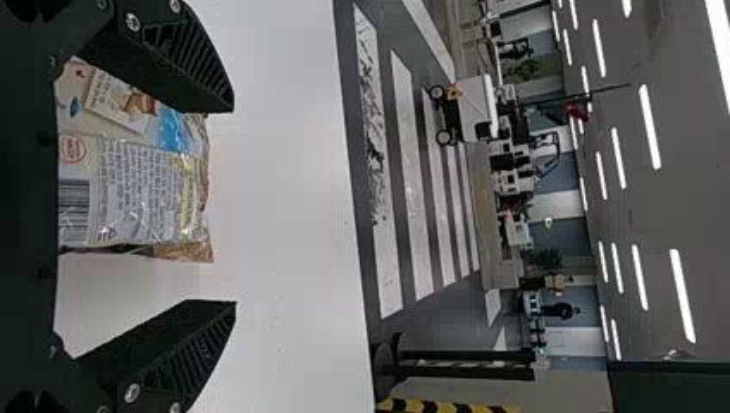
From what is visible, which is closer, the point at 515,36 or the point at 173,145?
the point at 173,145

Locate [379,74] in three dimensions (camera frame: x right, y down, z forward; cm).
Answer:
(7.1, -106.0, 304.0)

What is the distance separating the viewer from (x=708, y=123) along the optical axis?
3.734m

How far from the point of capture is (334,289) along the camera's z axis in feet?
1.732

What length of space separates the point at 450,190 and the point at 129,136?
481.1 centimetres

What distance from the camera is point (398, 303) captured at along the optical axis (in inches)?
108.41

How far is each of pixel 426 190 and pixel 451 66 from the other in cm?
347.9

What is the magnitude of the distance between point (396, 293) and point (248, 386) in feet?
8.076

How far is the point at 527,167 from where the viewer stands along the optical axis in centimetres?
929.5

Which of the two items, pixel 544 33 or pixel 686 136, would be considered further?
pixel 544 33

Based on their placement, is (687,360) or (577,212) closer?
(687,360)

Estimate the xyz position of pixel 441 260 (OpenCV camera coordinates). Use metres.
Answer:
(0.766, 0.605, 4.053)

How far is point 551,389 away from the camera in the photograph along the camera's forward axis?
2244 mm

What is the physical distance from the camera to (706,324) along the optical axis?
4430 mm

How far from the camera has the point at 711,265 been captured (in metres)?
4.090

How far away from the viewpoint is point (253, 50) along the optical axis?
440 millimetres

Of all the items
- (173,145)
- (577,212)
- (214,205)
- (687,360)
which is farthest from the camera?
(577,212)

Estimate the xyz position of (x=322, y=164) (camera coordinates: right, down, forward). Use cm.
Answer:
(-7.0, -5.9, 54.4)

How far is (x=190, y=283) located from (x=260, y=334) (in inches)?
4.09

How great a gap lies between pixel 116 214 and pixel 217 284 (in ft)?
0.509

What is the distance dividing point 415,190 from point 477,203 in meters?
3.557

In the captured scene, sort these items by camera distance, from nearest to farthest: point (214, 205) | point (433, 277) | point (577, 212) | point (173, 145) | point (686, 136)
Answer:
1. point (173, 145)
2. point (214, 205)
3. point (433, 277)
4. point (686, 136)
5. point (577, 212)

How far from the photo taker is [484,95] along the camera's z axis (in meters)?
4.315
